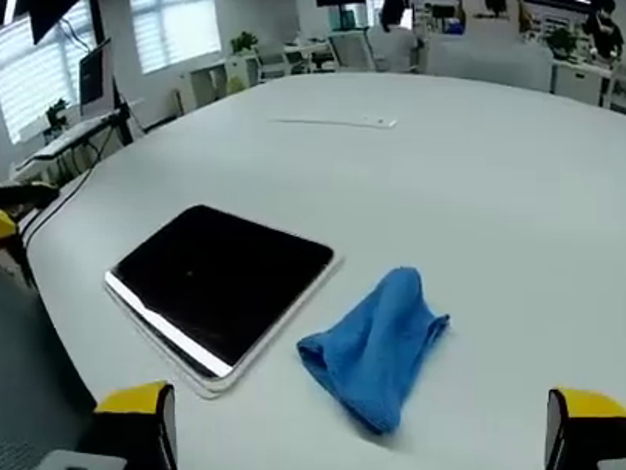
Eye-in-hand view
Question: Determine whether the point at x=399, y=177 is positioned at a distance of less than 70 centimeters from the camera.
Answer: Yes.

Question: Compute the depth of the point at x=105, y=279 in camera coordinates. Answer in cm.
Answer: 31.6 centimeters.

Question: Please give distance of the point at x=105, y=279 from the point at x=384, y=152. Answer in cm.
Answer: 41.9 centimeters.

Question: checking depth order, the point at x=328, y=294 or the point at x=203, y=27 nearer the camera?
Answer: The point at x=328, y=294.

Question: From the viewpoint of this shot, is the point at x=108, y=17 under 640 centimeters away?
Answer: Yes.

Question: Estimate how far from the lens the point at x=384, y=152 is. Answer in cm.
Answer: 47.8 centimeters.

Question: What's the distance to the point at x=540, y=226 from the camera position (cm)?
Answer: 28.1 centimeters.

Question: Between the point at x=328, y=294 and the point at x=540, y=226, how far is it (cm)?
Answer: 23.3 centimeters.

